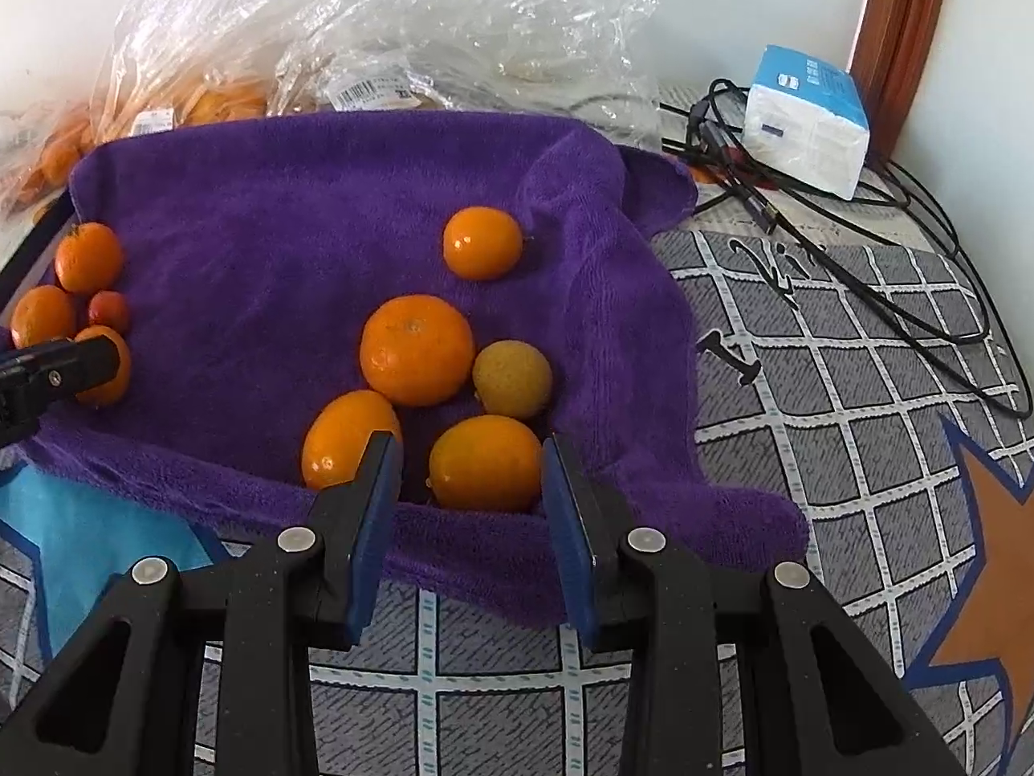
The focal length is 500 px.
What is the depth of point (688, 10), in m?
0.327
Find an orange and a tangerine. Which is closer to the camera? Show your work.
Orange: at (418, 344), depth ≈ 15.9 cm
Tangerine: at (481, 239), depth ≈ 19.5 cm
Comparison: 15.9 < 19.5
Closer to the camera: orange
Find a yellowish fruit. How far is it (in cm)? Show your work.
Location: (511, 373)
Opposite edges: (473, 371), (552, 386)
Apparent size = sqrt((552 - 473)^2 + (386 - 371)^2) = 80 px
True size ≈ 2.6 cm
Distance from the camera = focal length * true size / apparent size = 500 * 2.6 / 80 = 16.2 cm
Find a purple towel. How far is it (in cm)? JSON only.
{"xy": [266, 239], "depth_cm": 23.4}
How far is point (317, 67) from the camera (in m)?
0.281
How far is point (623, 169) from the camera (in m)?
0.227
